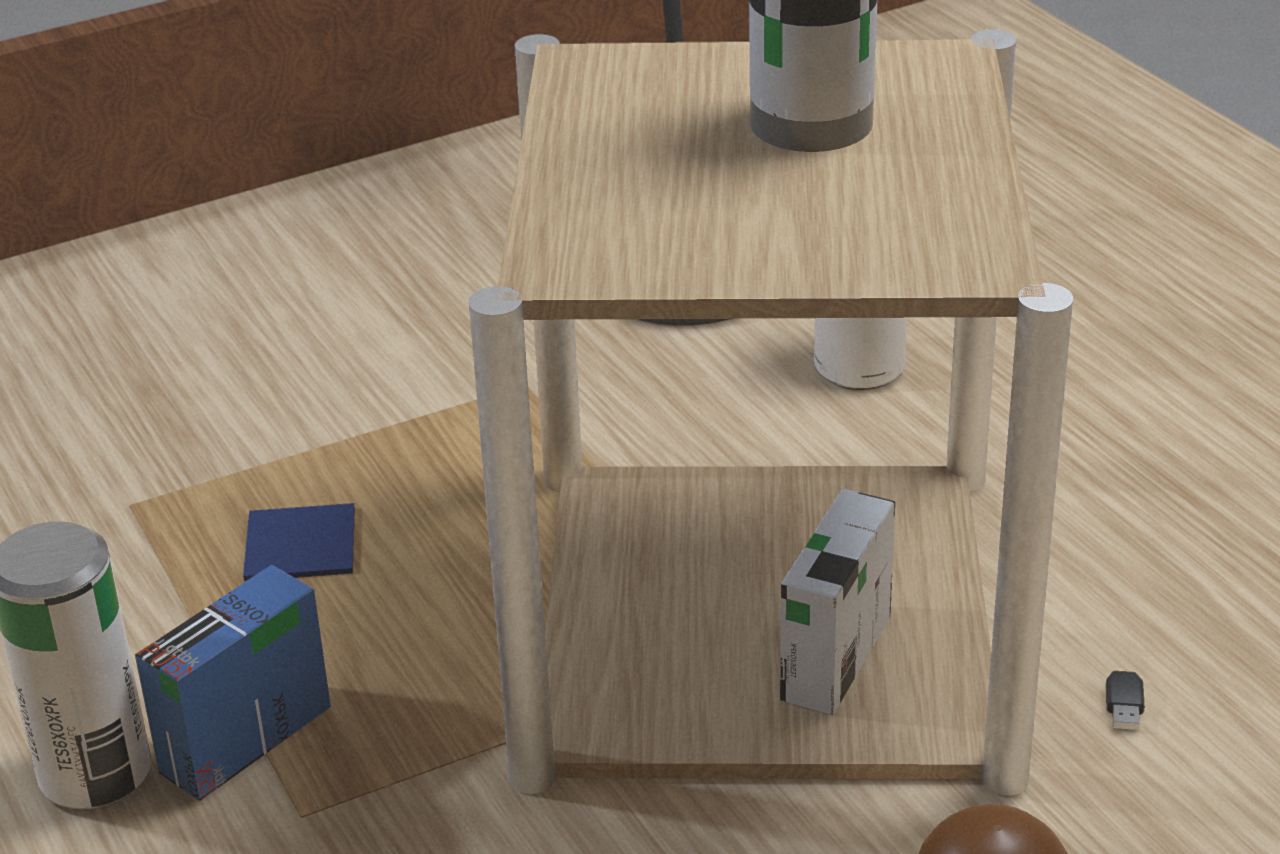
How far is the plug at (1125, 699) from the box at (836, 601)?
6.2 inches

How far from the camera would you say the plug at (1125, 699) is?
43.4 inches

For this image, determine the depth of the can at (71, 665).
40.1 inches

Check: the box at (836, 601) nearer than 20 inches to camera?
no

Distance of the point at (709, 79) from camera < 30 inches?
no

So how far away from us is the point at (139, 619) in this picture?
46.7 inches

